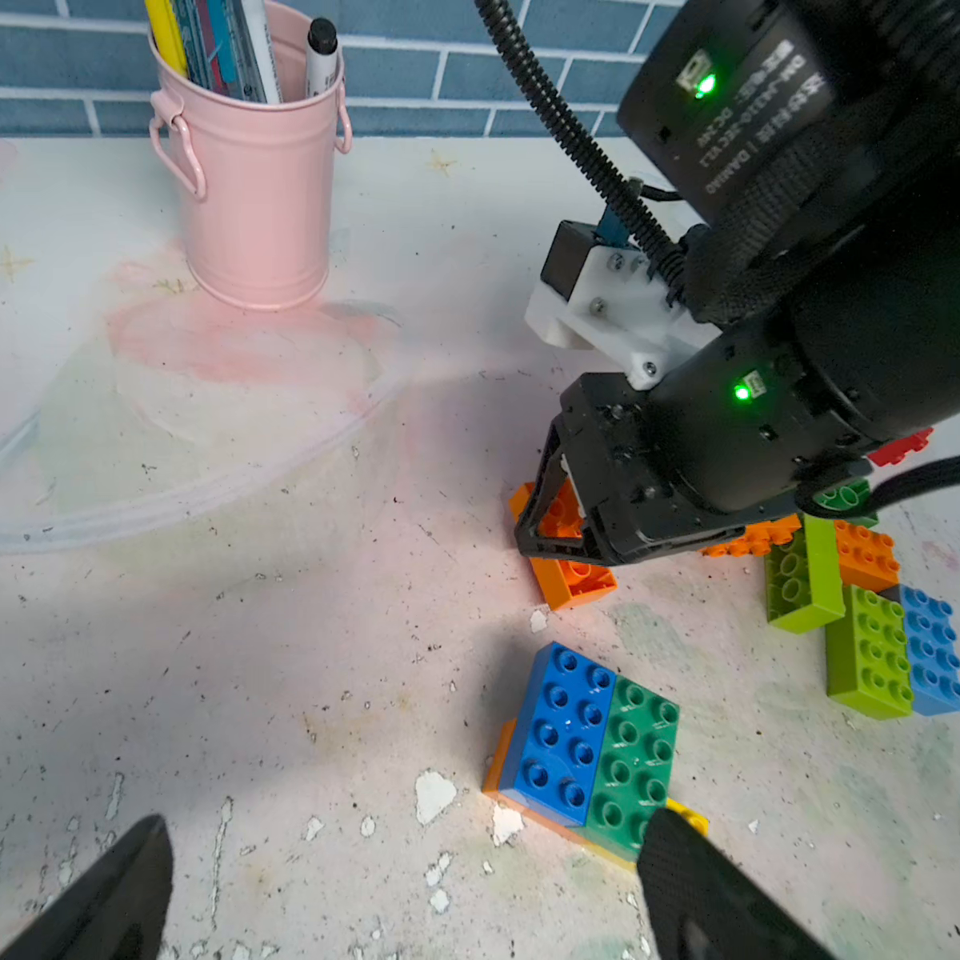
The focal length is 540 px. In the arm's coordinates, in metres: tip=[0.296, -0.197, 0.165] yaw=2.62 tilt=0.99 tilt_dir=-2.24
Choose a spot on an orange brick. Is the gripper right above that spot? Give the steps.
Orange brick: at (870, 568)
Going straight down, the gripper lands at: (327, 824)
Gap right in the picture ≈ 0.313 m
Gap up in the picture ≈ 0.127 m
Picture right, in the arm's axes = (cos(yaw), sin(yaw)) = (cos(2.62), sin(2.62)) = (-0.867, 0.498)
Picture up, in the arm's axes = (-sin(yaw), cos(yaw)) = (-0.498, -0.867)
Move = gap right * picture right + gap up * picture up = 0.313 * (-0.867, 0.498) + 0.127 * (-0.498, -0.867) = (-0.335, 0.046) m
Target = tip + move = (0.296, -0.197) + (-0.335, 0.046) = (-0.039, -0.151) m
Distance to move = sqrt((-0.335)^2 + 0.046^2) = 0.338 m
Lined up (within 0.02 m)? 0.338 >= 0.02, so no
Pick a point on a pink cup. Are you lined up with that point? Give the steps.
Pink cup: at (251, 154)
Going straight down, the gripper lands at: (327, 824)
Gap right in the picture ≈ -0.066 m
Gap up in the picture ≈ 0.273 m
Picture right, in the arm's axes = (cos(yaw), sin(yaw)) = (cos(2.62), sin(2.62)) = (-0.867, 0.498)
Picture up, in the arm's axes = (-sin(yaw), cos(yaw)) = (-0.498, -0.867)
Move = gap right * picture right + gap up * picture up = -0.066 * (-0.867, 0.498) + 0.273 * (-0.498, -0.867) = (-0.079, -0.270) m
Target = tip + move = (0.296, -0.197) + (-0.079, -0.270) = (0.217, -0.467) m
Distance to move = sqrt((-0.079)^2 + (-0.270)^2) = 0.281 m
Lined up (within 0.02 m)? 0.281 >= 0.02, so no
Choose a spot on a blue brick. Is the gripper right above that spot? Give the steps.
Blue brick: at (561, 722)
Going straight down, the gripper lands at: (327, 824)
Gap right in the picture ≈ 0.092 m
Gap up in the picture ≈ 0.036 m
Picture right, in the arm's axes = (cos(yaw), sin(yaw)) = (cos(2.62), sin(2.62)) = (-0.867, 0.498)
Picture up, in the arm's axes = (-sin(yaw), cos(yaw)) = (-0.498, -0.867)
Move = gap right * picture right + gap up * picture up = 0.092 * (-0.867, 0.498) + 0.036 * (-0.498, -0.867) = (-0.098, 0.015) m
Target = tip + move = (0.296, -0.197) + (-0.098, 0.015) = (0.198, -0.182) m
Distance to move = sqrt((-0.098)^2 + 0.015^2) = 0.099 m
Lined up (within 0.02 m)? 0.099 >= 0.02, so no
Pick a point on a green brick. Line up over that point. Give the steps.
Green brick: at (865, 638)
Going straight down, the gripper lands at: (327, 824)
Gap right in the picture ≈ 0.294 m
Gap up in the picture ≈ 0.087 m
Picture right, in the arm's axes = (cos(yaw), sin(yaw)) = (cos(2.62), sin(2.62)) = (-0.867, 0.498)
Picture up, in the arm's axes = (-sin(yaw), cos(yaw)) = (-0.498, -0.867)
Move = gap right * picture right + gap up * picture up = 0.294 * (-0.867, 0.498) + 0.087 * (-0.498, -0.867) = (-0.298, 0.071) m
Target = tip + move = (0.296, -0.197) + (-0.298, 0.071) = (-0.002, -0.126) m
Distance to move = sqrt((-0.298)^2 + 0.071^2) = 0.306 m
Lined up before moving (within 0.02 m)? 0.306 >= 0.02, so no
